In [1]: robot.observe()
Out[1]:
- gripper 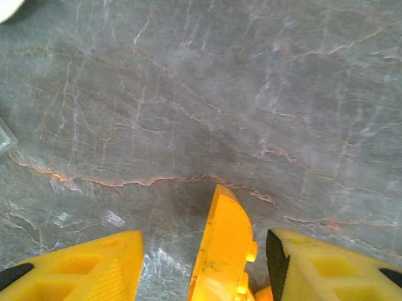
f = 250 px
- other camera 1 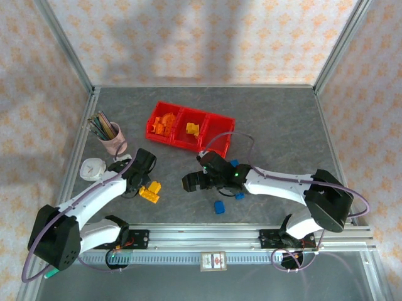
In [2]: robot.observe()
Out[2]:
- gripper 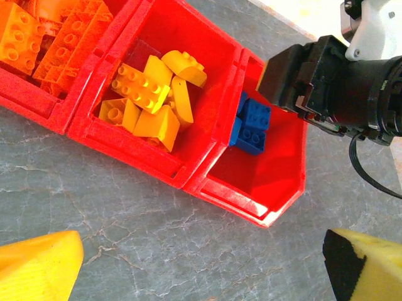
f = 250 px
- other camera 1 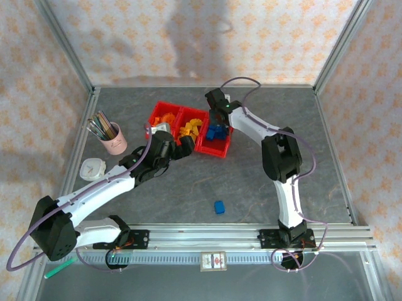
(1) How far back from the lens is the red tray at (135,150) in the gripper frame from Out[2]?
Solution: Somewhere near 23 cm.
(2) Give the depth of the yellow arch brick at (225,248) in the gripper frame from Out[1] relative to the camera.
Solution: Around 11 cm.
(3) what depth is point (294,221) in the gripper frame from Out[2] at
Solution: It's roughly 37 cm from the lens.
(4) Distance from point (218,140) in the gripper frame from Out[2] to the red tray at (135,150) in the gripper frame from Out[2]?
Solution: I'd say 8 cm.
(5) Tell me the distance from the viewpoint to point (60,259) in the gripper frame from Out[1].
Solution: Estimated at 7 cm.
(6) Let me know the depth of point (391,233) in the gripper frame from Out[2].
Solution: 49 cm from the camera.
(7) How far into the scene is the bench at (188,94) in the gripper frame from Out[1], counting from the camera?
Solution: Roughly 14 cm from the viewpoint.
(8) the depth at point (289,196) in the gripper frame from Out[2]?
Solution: 28 cm.
